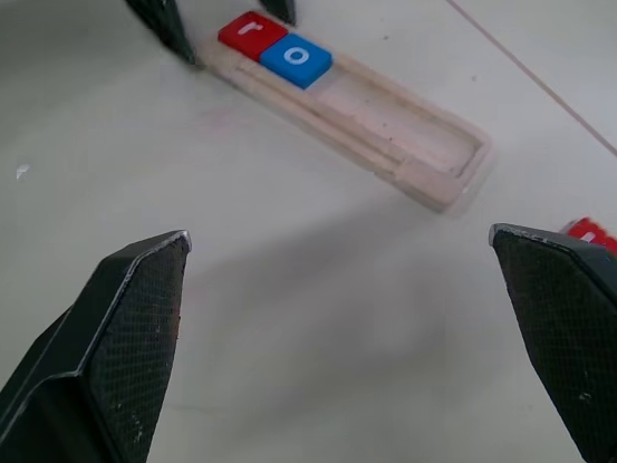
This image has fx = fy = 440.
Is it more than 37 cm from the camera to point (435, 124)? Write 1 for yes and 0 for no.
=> 0
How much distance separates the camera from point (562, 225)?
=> 20.7 cm
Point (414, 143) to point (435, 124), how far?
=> 2.0 cm
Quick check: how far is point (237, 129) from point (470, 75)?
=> 14.4 cm
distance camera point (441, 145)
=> 23.0 cm
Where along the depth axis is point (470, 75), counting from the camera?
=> 26.2 cm
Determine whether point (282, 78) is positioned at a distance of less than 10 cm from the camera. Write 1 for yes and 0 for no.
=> 0
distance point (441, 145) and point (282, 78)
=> 9.5 cm
